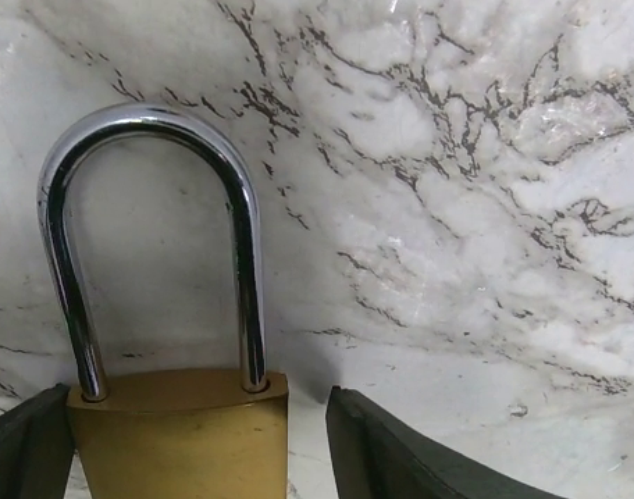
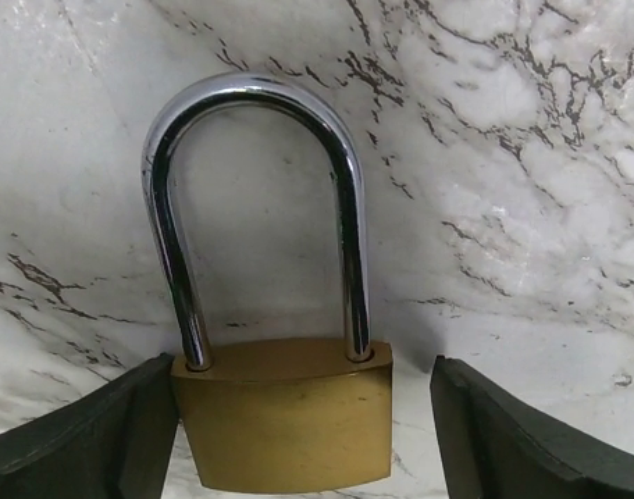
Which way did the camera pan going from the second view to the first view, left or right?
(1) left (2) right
(2) right
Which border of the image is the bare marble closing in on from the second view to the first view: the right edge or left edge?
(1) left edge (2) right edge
(1) left edge
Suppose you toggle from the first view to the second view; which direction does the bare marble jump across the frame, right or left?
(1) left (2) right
(2) right
